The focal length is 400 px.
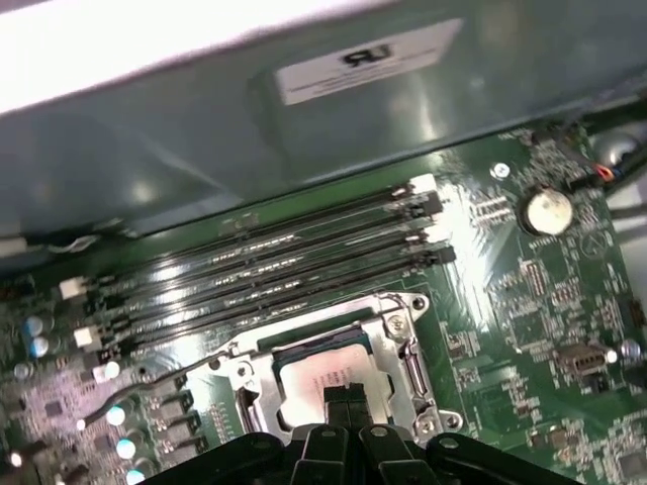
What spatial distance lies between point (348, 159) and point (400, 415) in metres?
0.11

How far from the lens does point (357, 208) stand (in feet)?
0.57

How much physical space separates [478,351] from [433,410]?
0.110 feet

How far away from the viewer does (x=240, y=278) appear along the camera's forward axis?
0.18 metres

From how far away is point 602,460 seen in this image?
181mm

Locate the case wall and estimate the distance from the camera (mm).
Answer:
[254, 132], 88 mm

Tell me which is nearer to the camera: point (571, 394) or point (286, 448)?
point (286, 448)

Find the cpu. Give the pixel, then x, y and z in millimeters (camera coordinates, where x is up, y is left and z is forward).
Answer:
[304, 377], at (-56, 7, 170)

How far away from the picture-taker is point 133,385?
17.6 centimetres

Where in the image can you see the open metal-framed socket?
(401, 338)

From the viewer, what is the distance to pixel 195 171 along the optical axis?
10.7cm

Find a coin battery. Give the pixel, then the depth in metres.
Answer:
(546, 211), 0.174 metres

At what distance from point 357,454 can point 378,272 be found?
0.09 meters

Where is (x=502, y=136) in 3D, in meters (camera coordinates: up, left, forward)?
(0.049, -0.082, 0.179)

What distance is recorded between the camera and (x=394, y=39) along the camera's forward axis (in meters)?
0.06

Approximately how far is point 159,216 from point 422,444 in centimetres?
14.8

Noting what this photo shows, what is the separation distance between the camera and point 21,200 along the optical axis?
0.311 feet

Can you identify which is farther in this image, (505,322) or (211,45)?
(505,322)

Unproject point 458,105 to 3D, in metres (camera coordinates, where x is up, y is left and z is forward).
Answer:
(0.041, -0.040, 0.117)

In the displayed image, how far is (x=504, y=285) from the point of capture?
0.590ft

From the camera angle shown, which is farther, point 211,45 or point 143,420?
point 143,420
